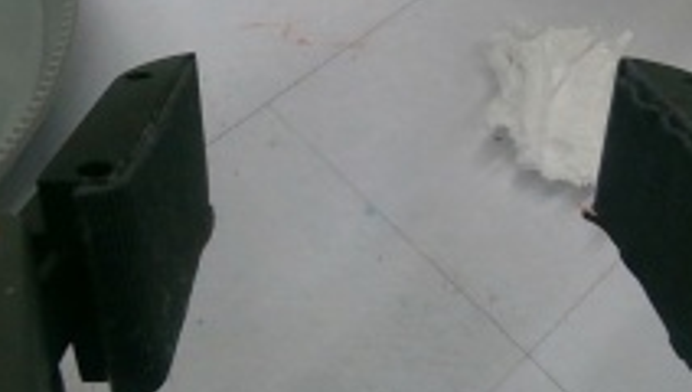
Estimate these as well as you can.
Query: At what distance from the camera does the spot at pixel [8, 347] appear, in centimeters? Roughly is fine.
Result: about 6 centimeters
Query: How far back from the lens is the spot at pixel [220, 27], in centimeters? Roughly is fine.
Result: about 20 centimeters
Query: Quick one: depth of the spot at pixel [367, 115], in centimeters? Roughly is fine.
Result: about 19 centimeters
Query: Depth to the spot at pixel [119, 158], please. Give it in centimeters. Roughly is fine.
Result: about 8 centimeters
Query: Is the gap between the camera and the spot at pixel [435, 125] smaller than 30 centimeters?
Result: yes
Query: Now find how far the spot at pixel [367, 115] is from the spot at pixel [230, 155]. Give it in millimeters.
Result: about 37 millimeters
